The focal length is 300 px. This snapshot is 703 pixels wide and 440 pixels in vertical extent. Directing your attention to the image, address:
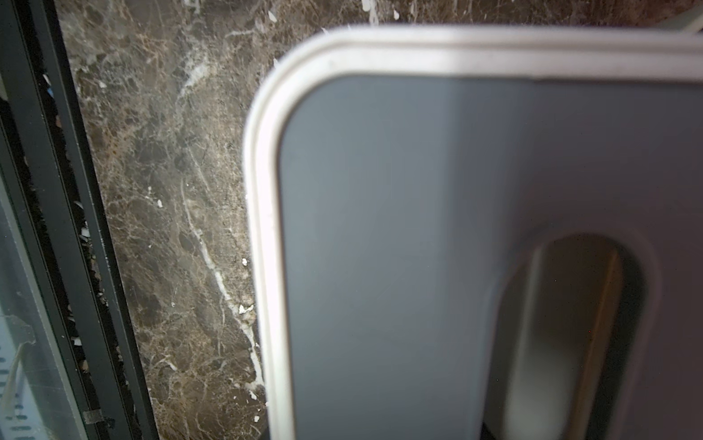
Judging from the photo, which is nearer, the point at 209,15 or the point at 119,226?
the point at 209,15

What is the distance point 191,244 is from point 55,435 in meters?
0.222

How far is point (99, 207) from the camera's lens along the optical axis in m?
0.241

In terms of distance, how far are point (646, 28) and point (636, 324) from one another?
9.98 inches

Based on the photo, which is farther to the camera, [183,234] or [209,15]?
[183,234]

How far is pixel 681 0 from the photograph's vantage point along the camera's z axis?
20.1 centimetres

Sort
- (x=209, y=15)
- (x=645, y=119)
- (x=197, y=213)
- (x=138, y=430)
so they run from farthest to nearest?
(x=138, y=430) > (x=197, y=213) > (x=209, y=15) > (x=645, y=119)

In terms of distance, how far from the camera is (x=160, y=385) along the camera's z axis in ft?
0.885

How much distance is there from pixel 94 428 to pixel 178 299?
153mm

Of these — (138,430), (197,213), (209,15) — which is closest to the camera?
(209,15)

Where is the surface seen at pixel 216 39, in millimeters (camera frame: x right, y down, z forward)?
(-88, -110, 216)

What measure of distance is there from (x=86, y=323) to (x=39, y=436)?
123 mm

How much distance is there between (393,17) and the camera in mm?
209

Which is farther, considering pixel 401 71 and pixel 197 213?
pixel 197 213

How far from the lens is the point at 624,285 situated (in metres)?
0.056

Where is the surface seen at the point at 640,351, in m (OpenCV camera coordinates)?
(0.059, 0.025, 0.055)

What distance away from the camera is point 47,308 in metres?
0.256

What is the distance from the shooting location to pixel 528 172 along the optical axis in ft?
0.163

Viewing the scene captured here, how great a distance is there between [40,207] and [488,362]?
318mm

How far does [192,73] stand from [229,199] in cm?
8.1

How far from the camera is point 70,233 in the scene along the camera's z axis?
0.244m

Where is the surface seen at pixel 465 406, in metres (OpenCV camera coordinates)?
(0.024, 0.037, 0.059)

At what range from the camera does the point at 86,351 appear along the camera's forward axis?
264 mm
